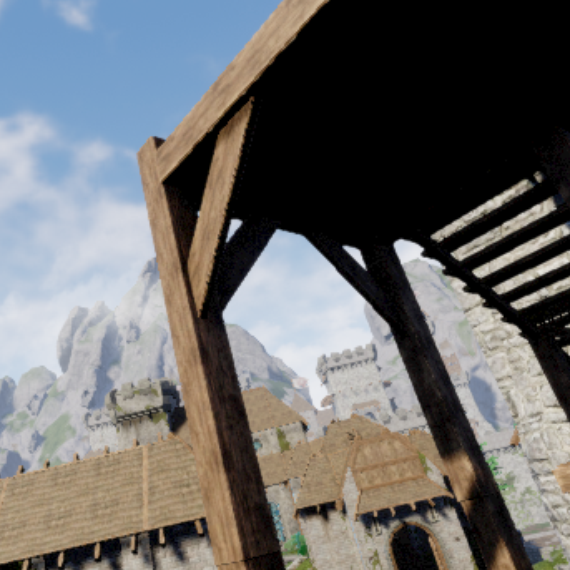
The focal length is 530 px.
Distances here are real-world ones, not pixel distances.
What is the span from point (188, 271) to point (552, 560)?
125 ft

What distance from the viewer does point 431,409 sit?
568cm

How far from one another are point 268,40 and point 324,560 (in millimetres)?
39578

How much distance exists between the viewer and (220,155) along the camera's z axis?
3.80 meters

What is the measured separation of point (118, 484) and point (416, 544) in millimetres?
30481

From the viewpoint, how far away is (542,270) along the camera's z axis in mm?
12253

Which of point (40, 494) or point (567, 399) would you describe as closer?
point (567, 399)

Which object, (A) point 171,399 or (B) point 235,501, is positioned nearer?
(B) point 235,501

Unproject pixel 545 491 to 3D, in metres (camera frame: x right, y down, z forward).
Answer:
(4.93, 4.01, 11.55)

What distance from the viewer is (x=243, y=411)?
367 cm

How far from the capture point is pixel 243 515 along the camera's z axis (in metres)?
3.27

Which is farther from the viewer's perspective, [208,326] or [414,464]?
[414,464]

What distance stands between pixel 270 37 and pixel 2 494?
73.8ft

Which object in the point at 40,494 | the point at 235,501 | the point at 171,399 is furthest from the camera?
the point at 171,399

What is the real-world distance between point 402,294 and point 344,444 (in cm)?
4279

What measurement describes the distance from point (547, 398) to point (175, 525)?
43.5ft

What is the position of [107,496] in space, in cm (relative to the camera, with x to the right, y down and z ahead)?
(-688, 803, 1957)

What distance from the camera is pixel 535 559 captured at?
4407cm

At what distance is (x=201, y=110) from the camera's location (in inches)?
153

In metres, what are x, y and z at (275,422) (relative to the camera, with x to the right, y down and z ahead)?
(-1.70, 15.56, 61.35)

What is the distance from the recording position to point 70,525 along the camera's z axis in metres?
18.6

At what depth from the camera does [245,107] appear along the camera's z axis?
3669 mm

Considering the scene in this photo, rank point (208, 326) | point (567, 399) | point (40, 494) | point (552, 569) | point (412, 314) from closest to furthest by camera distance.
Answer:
1. point (208, 326)
2. point (412, 314)
3. point (567, 399)
4. point (40, 494)
5. point (552, 569)
